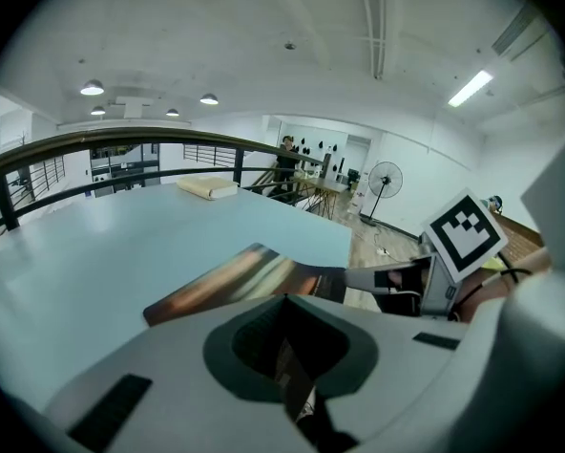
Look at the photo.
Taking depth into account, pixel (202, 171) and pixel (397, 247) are 3.27m apart.
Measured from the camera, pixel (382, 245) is 2.32m away.
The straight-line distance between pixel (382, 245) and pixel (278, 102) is 4.44m.
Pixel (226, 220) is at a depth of 0.38m.
